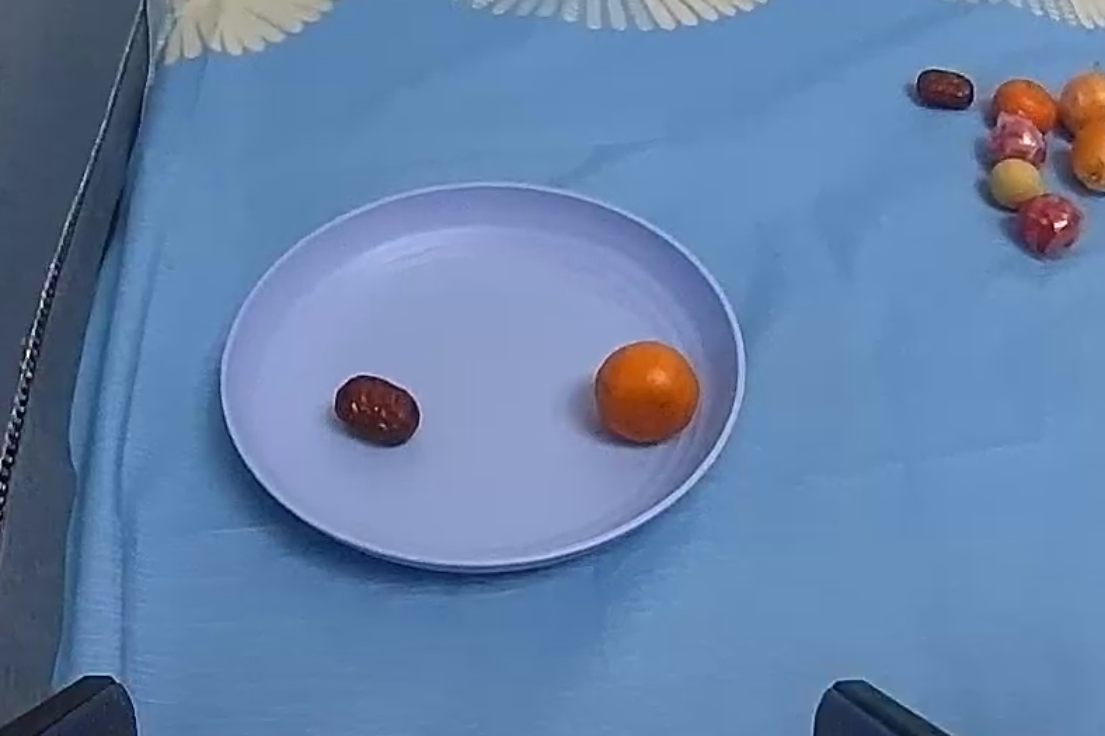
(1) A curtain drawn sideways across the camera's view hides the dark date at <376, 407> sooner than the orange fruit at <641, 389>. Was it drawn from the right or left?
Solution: left
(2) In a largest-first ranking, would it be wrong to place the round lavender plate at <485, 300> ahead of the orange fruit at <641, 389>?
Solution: no
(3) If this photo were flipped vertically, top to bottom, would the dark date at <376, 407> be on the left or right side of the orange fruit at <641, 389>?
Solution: left
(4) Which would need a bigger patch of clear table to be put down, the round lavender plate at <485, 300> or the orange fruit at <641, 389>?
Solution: the round lavender plate
